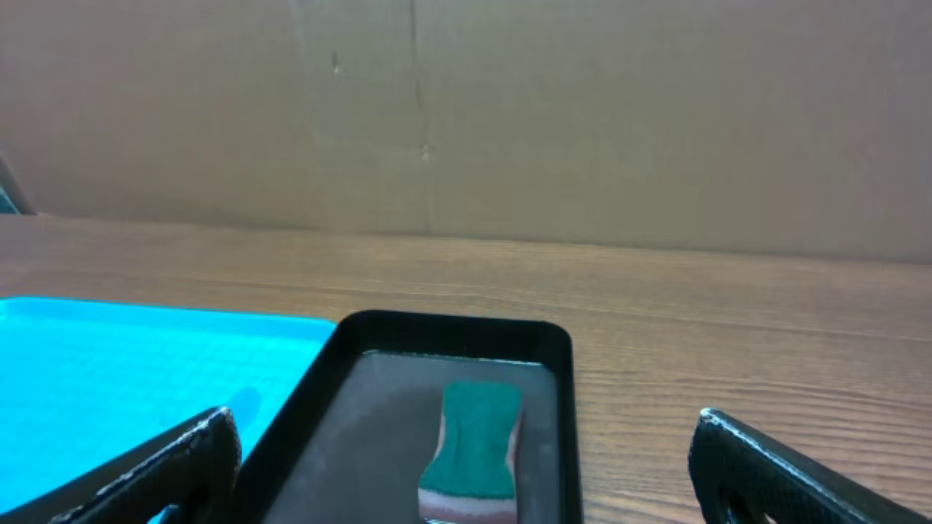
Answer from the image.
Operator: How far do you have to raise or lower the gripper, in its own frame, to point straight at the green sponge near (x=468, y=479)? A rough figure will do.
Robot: down: 15 cm
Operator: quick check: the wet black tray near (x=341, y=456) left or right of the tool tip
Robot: left
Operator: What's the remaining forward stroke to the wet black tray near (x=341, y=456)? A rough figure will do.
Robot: 16 cm
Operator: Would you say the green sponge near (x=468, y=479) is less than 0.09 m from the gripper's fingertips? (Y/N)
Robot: N
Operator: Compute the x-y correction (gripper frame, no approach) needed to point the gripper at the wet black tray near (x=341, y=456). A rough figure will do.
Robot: left: 8 cm and down: 18 cm
